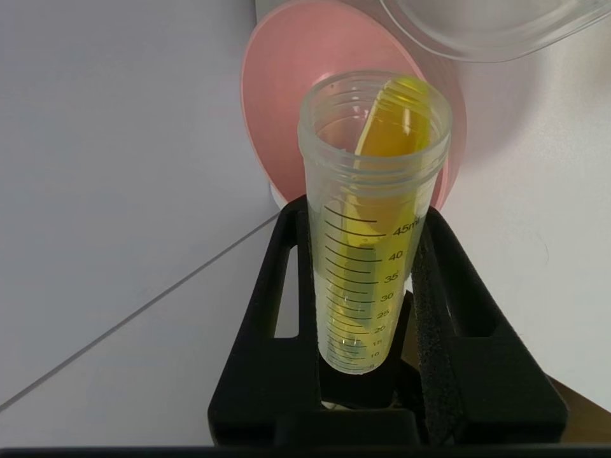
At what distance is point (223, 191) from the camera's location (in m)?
0.39

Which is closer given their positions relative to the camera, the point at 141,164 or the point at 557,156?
the point at 557,156

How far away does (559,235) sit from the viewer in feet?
0.82

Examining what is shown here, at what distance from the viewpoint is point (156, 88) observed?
0.29 m

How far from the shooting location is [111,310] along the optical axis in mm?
346

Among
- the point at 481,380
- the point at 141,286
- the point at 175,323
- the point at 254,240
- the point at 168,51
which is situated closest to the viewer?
the point at 481,380

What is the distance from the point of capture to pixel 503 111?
0.23 m

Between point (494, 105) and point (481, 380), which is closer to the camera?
point (481, 380)

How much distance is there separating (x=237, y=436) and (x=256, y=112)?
24.1 cm

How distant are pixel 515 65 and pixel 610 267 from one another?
134mm

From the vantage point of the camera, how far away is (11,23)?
0.21m

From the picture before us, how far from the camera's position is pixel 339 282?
118mm

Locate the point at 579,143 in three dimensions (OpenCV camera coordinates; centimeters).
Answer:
(14.9, -4.6, 21.4)

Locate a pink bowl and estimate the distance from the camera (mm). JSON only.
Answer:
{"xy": [286, 114], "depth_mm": 290}

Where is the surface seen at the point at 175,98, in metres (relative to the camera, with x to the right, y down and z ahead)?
(-0.095, -0.096, 0.306)

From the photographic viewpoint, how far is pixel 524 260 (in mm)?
276

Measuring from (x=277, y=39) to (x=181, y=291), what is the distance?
0.26 meters

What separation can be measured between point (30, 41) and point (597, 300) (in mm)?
365
